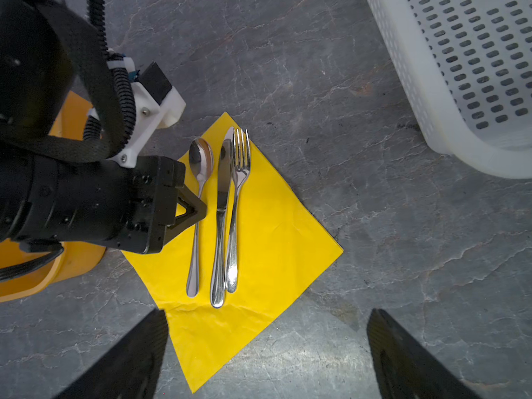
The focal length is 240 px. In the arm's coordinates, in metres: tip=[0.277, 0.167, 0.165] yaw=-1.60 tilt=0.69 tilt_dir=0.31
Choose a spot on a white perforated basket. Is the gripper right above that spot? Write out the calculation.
White perforated basket: pixel (492, 77)
Going straight down, the gripper lands at: (303, 269)
Offset right in the image ≈ 0.178 m
Offset up in the image ≈ 0.164 m
Image right, in the arm's axes = (cos(yaw), sin(yaw)) = (cos(-1.60), sin(-1.60)) = (-0.029, -1.000)
Image up, in the arm's axes = (-sin(yaw), cos(yaw)) = (1.000, -0.029)
Move = offset right · image right + offset up · image up = 0.178 · (-0.029, -1.000) + 0.164 · (1.000, -0.029) = (0.159, -0.183) m
Goal = tip + move = (0.277, 0.167) + (0.159, -0.183) = (0.436, -0.016) m
Distance to move = √(0.159² + (-0.183)²) = 0.242 m
Lined up (within 0.02 m)? 0.242 ≥ 0.02, so no
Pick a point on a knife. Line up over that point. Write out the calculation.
Knife: pixel (221, 210)
Going straight down, the gripper lands at: (303, 269)
Offset right in the image ≈ -0.090 m
Offset up in the image ≈ 0.057 m
Image right, in the arm's axes = (cos(yaw), sin(yaw)) = (cos(-1.60), sin(-1.60)) = (-0.029, -1.000)
Image up, in the arm's axes = (-sin(yaw), cos(yaw)) = (1.000, -0.029)
Move = offset right · image right + offset up · image up = -0.090 · (-0.029, -1.000) + 0.057 · (1.000, -0.029) = (0.060, 0.088) m
Goal = tip + move = (0.277, 0.167) + (0.060, 0.088) = (0.337, 0.255) m
Distance to move = √(0.060² + 0.088²) = 0.107 m
Lined up already (within 0.02 m)? 0.107 ≥ 0.02, so no
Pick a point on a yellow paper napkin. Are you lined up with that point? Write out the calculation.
Yellow paper napkin: pixel (276, 240)
Going straight down, the gripper lands at: (303, 269)
Offset right in the image ≈ -0.028 m
Offset up in the image ≈ 0.027 m
Image right, in the arm's axes = (cos(yaw), sin(yaw)) = (cos(-1.60), sin(-1.60)) = (-0.029, -1.000)
Image up, in the arm's axes = (-sin(yaw), cos(yaw)) = (1.000, -0.029)
Move = offset right · image right + offset up · image up = -0.028 · (-0.029, -1.000) + 0.027 · (1.000, -0.029) = (0.028, 0.027) m
Goal = tip + move = (0.277, 0.167) + (0.028, 0.027) = (0.305, 0.194) m
Distance to move = √(0.028² + 0.027²) = 0.039 m
Lined up (within 0.02 m)? 0.039 ≥ 0.02, so no
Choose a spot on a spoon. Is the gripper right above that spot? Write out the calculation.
Spoon: pixel (200, 157)
Going straight down, the gripper lands at: (303, 269)
Offset right in the image ≈ -0.111 m
Offset up in the image ≈ 0.114 m
Image right, in the arm's axes = (cos(yaw), sin(yaw)) = (cos(-1.60), sin(-1.60)) = (-0.029, -1.000)
Image up, in the arm's axes = (-sin(yaw), cos(yaw)) = (1.000, -0.029)
Move = offset right · image right + offset up · image up = -0.111 · (-0.029, -1.000) + 0.114 · (1.000, -0.029) = (0.117, 0.108) m
Goal = tip + move = (0.277, 0.167) + (0.117, 0.108) = (0.394, 0.275) m
Distance to move = √(0.117² + 0.108²) = 0.159 m
Lined up (within 0.02 m)? 0.159 ≥ 0.02, so no
